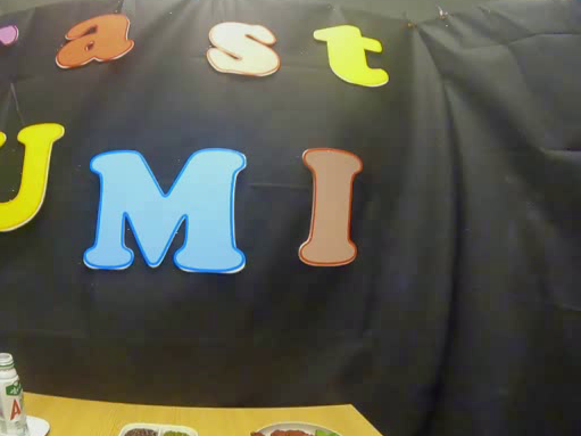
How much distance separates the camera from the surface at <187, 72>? 822 millimetres
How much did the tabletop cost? Can't tell from a photo.
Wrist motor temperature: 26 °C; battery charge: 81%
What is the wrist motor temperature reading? 26 °C
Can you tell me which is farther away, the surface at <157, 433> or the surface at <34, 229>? The surface at <34, 229>
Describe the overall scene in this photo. A black cloth backdrop hangs behind a light wooden table, decorated with large colourful cut-out letters in two rows. Along the bottom edge, parts of a bottle and some dishes of food can be seen on the table.
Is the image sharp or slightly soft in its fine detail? Slightly soft.
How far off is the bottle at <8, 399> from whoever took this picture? 421 millimetres
